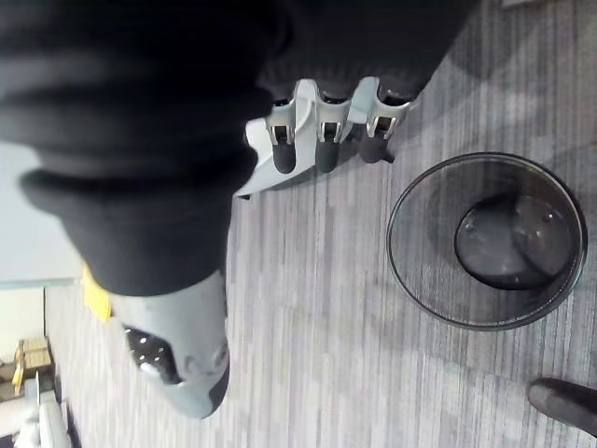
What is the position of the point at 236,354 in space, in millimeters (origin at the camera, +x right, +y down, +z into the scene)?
(-214, 475, 1110)

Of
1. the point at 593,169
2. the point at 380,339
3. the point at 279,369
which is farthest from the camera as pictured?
the point at 279,369

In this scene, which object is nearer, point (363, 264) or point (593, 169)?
point (593, 169)

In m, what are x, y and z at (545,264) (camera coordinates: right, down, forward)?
(0.418, 0.051, 0.460)

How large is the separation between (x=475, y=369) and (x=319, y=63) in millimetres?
653

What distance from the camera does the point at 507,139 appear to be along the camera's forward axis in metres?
0.509

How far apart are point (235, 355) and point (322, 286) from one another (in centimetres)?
55.0

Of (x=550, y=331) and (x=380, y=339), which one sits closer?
(x=550, y=331)

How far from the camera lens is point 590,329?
423 mm

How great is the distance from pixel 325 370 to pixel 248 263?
46.9 centimetres

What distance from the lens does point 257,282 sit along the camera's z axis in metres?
1.028

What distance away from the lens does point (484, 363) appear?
1.712 feet

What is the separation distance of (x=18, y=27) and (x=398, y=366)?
73.8 cm

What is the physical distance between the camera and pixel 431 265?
1.950ft

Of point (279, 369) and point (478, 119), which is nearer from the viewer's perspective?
point (478, 119)

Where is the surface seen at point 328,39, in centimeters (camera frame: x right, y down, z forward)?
(0.7, -3.5, 5.2)

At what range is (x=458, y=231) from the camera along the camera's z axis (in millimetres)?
556

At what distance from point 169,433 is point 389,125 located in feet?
6.479

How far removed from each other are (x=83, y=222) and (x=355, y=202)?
0.723m

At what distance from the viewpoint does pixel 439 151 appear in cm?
59.1

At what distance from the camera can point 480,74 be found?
539mm

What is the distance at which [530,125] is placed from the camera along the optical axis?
1.595 feet

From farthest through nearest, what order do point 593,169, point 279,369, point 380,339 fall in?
point 279,369 → point 380,339 → point 593,169
